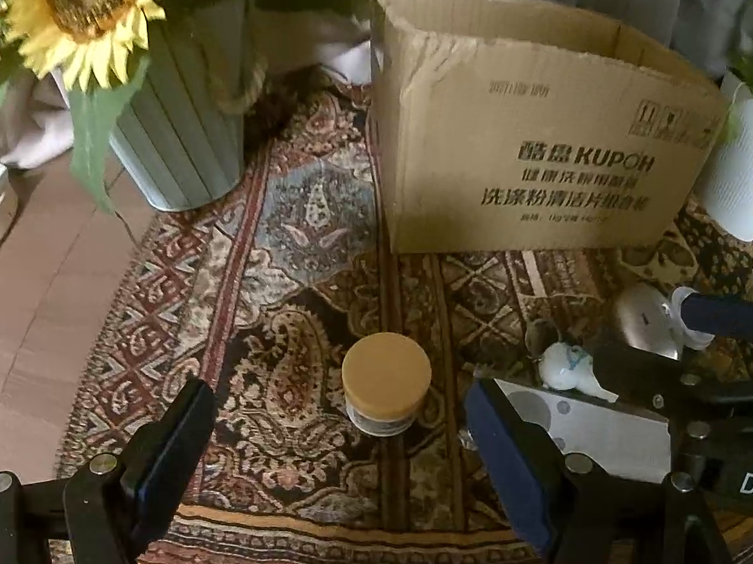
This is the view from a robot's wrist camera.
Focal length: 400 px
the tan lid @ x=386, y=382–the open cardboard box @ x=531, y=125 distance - 14.8 centimetres
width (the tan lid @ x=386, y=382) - 3.9 centimetres
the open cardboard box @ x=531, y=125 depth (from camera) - 17.8 centimetres
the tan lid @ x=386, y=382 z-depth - 16.9 centimetres
